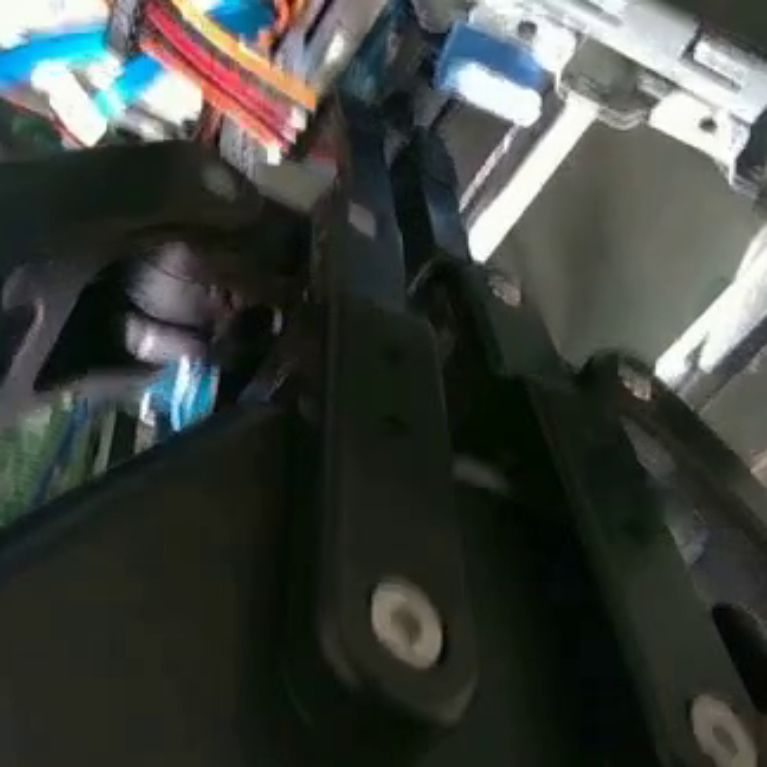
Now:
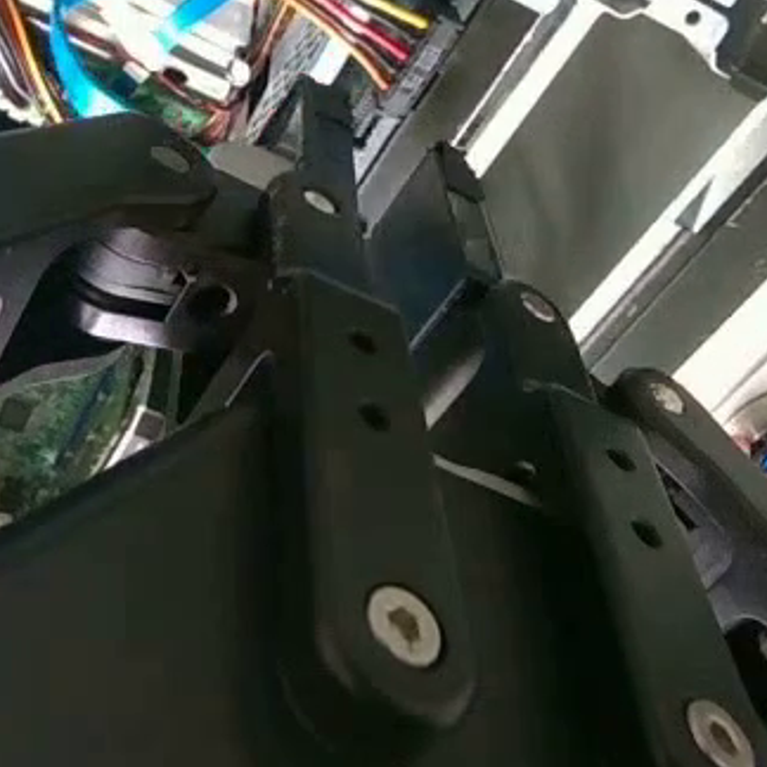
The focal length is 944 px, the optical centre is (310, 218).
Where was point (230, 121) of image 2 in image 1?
hidden
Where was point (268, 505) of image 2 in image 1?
on the gripper
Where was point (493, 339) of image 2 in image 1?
on the gripper
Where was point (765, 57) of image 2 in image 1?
out of view
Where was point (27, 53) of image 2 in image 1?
out of view
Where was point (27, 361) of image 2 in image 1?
on the gripper
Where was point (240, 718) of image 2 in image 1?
on the gripper
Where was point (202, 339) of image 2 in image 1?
on the gripper
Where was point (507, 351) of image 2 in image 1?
on the gripper
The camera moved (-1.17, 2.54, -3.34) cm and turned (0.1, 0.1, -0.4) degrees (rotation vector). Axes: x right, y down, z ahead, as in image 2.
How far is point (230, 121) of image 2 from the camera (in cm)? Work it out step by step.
Same point in image 1: hidden, so can't triangulate
Depth by eye ≈ 28.7 cm
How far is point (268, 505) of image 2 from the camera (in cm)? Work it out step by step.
Same point in image 1: it moves with the camera, so can't triangulate
Depth by eye ≈ 7.6 cm
